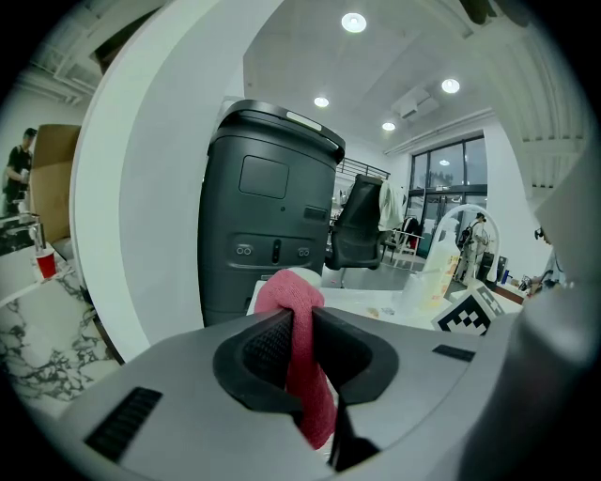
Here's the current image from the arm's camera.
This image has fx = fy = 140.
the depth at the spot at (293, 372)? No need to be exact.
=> It's about 9 cm away.
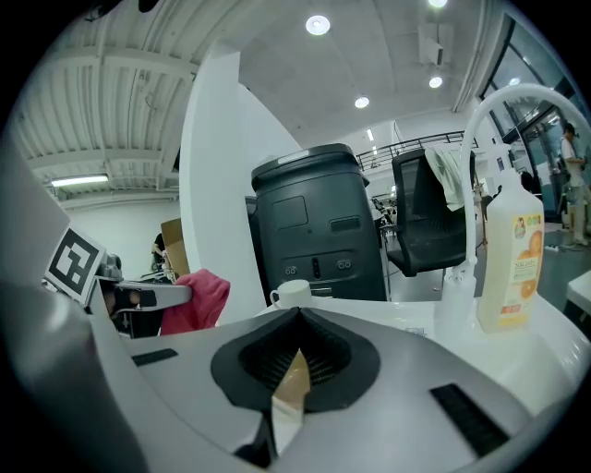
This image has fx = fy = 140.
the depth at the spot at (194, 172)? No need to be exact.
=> It's about 43 cm away.
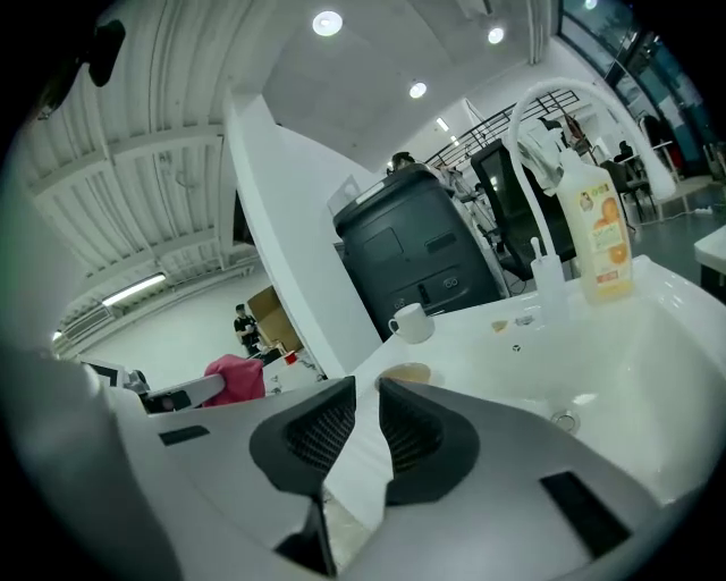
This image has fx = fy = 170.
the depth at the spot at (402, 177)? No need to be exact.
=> It's about 59 cm away.
